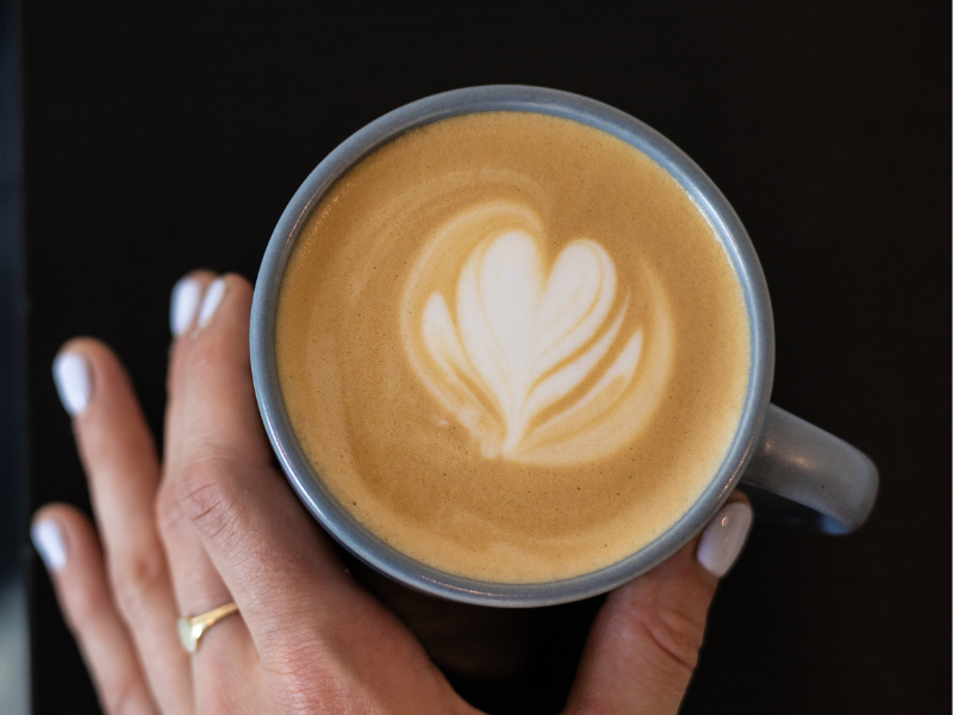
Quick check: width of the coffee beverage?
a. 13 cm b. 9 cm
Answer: b
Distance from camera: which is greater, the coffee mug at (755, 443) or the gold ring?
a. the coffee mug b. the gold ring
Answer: b
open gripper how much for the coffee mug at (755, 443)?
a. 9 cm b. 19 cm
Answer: a
